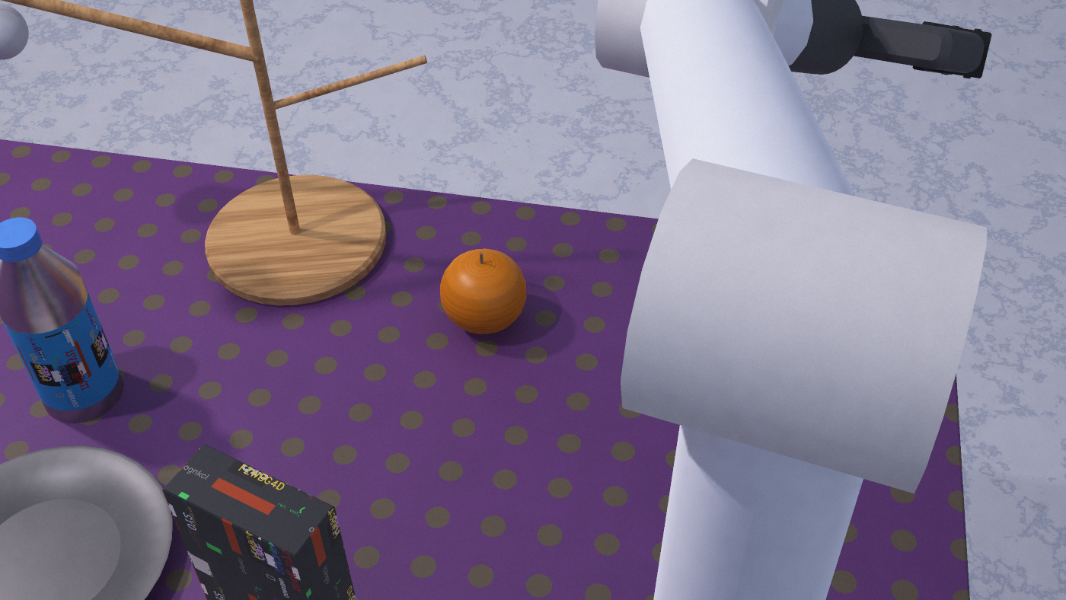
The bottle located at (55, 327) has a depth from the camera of 33.2 inches.
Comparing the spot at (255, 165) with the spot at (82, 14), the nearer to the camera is the spot at (82, 14).
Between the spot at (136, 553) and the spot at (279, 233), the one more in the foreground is the spot at (136, 553).
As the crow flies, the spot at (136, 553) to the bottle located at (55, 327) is 6.6 inches.
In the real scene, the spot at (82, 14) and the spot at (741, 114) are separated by 23.7 inches, point to point.
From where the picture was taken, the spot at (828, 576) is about 16.0 inches away.
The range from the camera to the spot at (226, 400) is 36.5 inches.
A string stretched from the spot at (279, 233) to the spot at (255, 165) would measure 43.8 inches.
